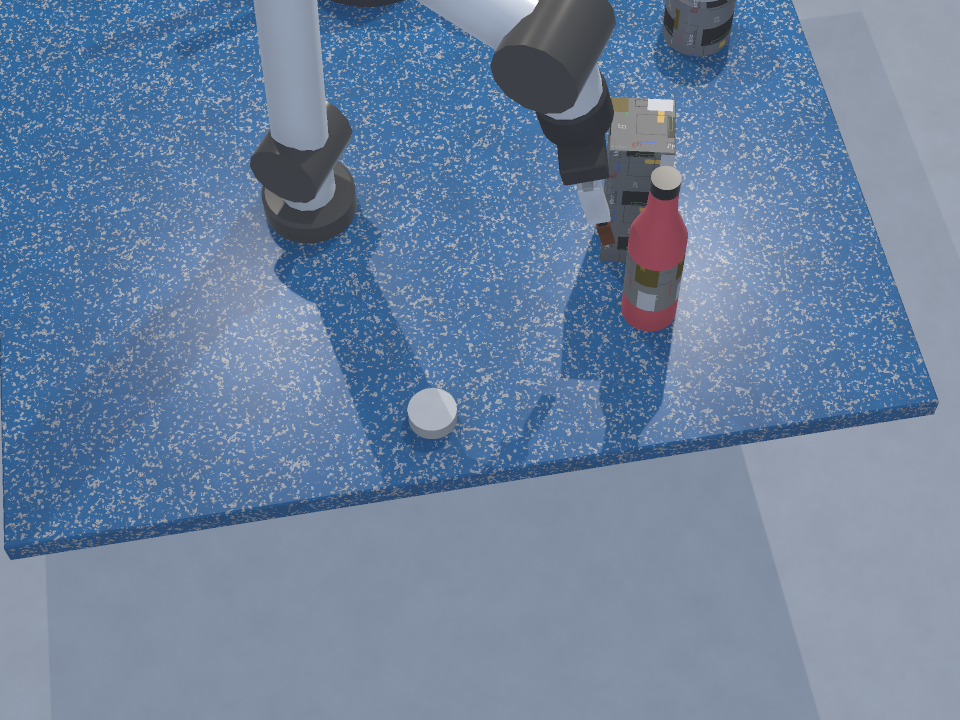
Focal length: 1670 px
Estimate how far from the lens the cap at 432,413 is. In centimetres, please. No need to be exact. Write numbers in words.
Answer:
One hundred seventy-four centimetres
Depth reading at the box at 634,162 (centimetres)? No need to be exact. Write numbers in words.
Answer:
One hundred seventy-one centimetres
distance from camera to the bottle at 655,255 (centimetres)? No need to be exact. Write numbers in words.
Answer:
One hundred sixty-nine centimetres
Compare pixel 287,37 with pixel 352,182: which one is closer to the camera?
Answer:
Pixel 287,37
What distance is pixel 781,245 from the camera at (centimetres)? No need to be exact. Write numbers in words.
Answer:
One hundred eighty-seven centimetres
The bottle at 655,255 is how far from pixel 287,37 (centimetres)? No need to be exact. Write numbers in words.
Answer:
Forty-three centimetres
